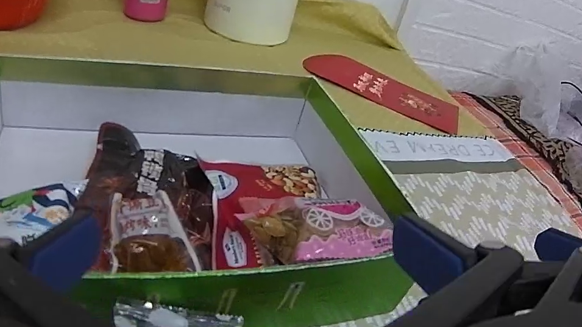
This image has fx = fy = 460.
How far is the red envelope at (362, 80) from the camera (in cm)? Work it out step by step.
True size ~ 22.5 cm
Opposite edges: (310, 56), (457, 123)
Size in pixels = sqrt((457 - 310)**2 + (123 - 56)**2) = 162 px
Distance from the camera = focal length * true size / size in pixels = 460 * 22.5 / 162 = 63.9 cm
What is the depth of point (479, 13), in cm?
86.4
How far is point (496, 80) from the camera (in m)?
0.979
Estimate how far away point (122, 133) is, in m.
0.345
